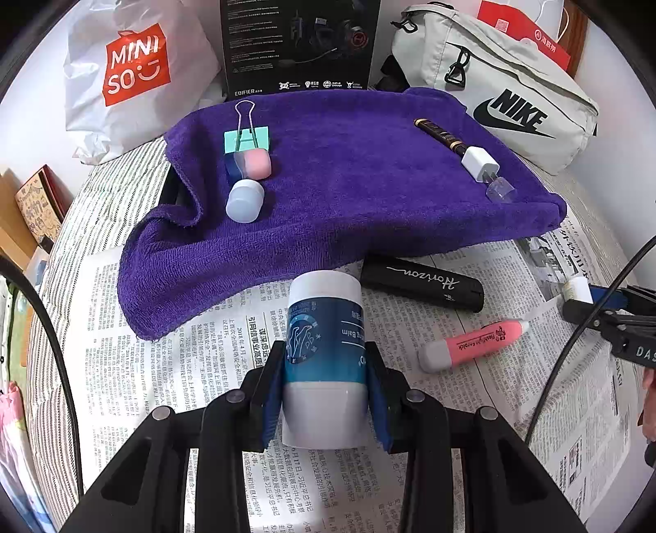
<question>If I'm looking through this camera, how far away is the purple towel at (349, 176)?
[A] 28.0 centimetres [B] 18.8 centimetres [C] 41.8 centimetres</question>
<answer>[B] 18.8 centimetres</answer>
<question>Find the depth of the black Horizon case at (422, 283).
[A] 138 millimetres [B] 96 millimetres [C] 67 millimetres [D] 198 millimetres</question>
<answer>[A] 138 millimetres</answer>
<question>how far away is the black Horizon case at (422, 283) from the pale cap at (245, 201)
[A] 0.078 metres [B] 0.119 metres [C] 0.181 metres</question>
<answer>[B] 0.119 metres</answer>
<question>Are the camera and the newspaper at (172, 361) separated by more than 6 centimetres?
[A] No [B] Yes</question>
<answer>[B] Yes</answer>
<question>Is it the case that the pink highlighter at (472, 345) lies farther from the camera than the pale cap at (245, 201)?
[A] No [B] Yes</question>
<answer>[A] No</answer>
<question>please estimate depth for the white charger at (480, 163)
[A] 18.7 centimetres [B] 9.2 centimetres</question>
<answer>[A] 18.7 centimetres</answer>
